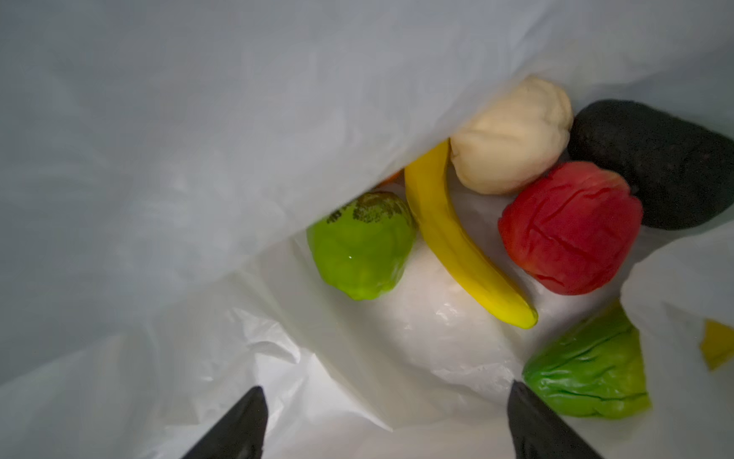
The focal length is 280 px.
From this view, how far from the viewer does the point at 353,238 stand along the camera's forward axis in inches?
6.73

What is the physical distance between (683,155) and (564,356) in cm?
12.0

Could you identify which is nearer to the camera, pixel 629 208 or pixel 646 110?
pixel 629 208

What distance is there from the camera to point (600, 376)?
151 mm

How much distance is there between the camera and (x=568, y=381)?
0.16m

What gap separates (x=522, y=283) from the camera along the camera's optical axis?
0.20 metres

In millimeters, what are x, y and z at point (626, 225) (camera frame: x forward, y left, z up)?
(134, -128, 2)

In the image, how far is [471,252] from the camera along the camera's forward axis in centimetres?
19.3

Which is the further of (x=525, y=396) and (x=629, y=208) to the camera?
(x=629, y=208)

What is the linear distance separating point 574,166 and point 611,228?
4.0cm

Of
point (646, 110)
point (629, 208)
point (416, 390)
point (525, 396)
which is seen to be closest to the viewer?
point (525, 396)

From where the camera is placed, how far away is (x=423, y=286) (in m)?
0.23

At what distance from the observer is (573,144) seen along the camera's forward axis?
7.24 inches

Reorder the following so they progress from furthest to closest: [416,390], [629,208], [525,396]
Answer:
[416,390] > [629,208] > [525,396]

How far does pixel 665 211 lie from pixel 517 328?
107 mm

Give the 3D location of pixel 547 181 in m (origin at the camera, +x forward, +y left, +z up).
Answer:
(0.158, -0.104, 0.025)

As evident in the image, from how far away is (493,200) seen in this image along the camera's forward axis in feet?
0.71

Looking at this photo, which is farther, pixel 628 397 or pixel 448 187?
pixel 448 187

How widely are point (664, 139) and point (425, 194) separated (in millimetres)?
133

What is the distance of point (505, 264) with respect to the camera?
0.21 meters

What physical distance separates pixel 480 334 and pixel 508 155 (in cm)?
12.0

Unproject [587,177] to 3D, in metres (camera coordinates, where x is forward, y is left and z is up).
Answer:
(0.146, -0.117, 0.026)

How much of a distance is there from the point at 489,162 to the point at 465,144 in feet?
0.06
